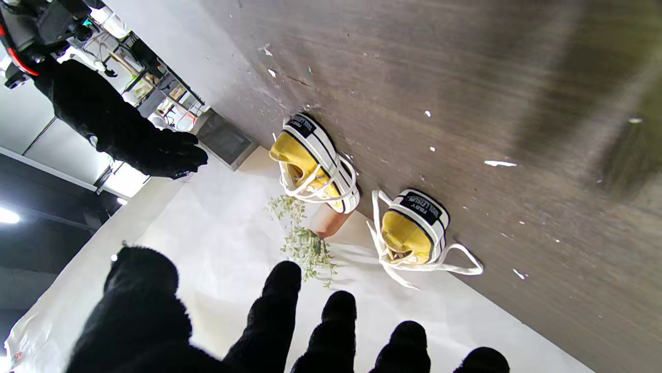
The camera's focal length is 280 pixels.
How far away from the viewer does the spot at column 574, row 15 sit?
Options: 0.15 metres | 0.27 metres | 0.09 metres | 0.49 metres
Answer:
0.09 metres
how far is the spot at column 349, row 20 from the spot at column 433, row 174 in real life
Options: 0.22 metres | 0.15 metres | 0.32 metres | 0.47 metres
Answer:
0.15 metres
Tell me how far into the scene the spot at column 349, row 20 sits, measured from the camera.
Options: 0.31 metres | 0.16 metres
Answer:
0.16 metres
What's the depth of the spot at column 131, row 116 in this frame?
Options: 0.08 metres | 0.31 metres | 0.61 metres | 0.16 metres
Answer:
0.31 metres
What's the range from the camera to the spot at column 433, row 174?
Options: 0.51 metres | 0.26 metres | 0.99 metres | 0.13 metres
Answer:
0.26 metres
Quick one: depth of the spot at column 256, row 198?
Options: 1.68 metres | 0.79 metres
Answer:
0.79 metres
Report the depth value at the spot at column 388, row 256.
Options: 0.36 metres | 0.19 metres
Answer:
0.36 metres
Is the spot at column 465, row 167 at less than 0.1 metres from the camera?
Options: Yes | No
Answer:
No
